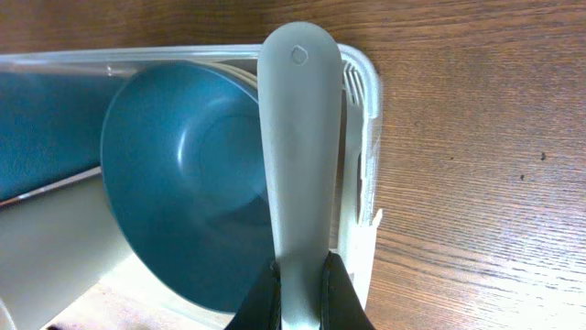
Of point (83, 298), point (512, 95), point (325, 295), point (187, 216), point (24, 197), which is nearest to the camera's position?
point (325, 295)

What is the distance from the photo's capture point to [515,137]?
18.6 centimetres

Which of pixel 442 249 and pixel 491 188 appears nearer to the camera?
pixel 491 188

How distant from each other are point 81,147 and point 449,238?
0.280m

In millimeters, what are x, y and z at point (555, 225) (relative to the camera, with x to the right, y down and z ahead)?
(171, 39, 190)

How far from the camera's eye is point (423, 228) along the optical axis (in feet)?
0.742

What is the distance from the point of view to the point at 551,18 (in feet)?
0.541

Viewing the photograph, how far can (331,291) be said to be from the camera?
70 millimetres

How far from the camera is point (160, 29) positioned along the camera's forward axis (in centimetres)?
28.0

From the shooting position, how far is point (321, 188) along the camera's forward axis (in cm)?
9.0

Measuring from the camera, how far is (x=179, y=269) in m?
0.232

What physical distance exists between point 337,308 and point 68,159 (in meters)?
0.227

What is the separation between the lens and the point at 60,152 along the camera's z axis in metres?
0.204

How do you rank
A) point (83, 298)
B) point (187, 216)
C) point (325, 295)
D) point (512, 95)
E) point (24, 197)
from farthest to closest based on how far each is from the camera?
point (83, 298)
point (187, 216)
point (24, 197)
point (512, 95)
point (325, 295)

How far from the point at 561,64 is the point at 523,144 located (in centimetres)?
4.8

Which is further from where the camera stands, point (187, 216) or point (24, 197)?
point (187, 216)

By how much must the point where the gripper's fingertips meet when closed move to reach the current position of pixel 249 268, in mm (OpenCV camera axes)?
(-31, 45, 132)

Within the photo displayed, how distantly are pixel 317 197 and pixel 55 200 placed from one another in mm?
215

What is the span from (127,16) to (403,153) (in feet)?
0.958

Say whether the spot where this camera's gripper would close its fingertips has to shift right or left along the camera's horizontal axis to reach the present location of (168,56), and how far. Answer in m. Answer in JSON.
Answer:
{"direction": "left", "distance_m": 0.068}

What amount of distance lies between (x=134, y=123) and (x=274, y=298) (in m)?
0.195

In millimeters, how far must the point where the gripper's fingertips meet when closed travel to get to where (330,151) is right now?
41

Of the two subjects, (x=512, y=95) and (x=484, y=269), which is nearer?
(x=512, y=95)

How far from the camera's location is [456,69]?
19.0cm

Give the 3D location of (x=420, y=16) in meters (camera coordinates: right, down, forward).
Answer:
(0.084, -0.095, 0.190)

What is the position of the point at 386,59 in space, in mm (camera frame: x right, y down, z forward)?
(67, -73, 205)

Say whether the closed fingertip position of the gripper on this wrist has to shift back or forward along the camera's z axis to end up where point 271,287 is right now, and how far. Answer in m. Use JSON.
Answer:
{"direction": "back", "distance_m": 0.023}
